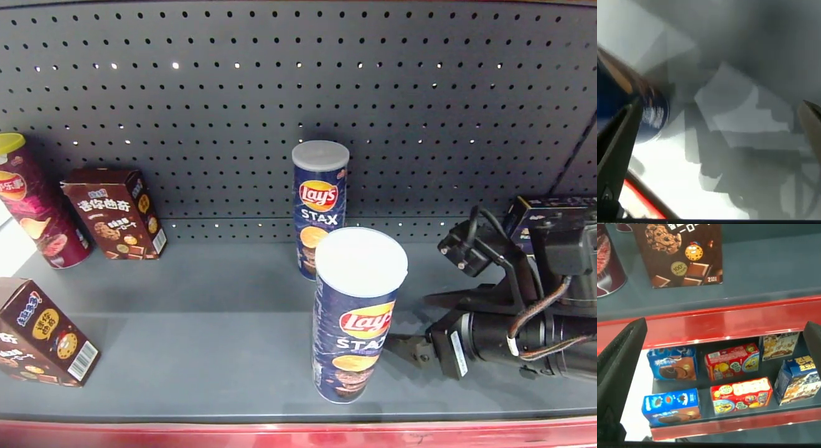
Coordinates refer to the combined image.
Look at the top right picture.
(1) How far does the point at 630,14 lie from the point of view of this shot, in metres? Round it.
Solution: 0.25 metres
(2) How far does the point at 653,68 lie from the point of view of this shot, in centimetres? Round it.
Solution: 23 centimetres
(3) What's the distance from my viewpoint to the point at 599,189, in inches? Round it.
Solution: 3 inches
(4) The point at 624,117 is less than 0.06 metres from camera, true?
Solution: No
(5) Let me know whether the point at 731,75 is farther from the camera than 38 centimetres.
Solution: No
